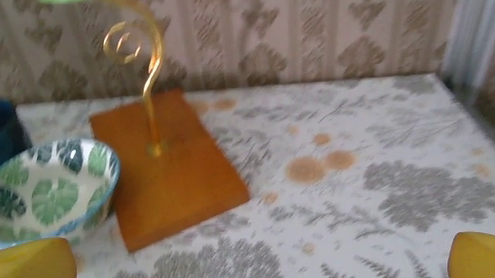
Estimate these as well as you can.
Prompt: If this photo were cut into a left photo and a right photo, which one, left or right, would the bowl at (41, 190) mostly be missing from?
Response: Right.

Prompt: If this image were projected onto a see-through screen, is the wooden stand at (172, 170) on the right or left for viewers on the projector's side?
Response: Left.

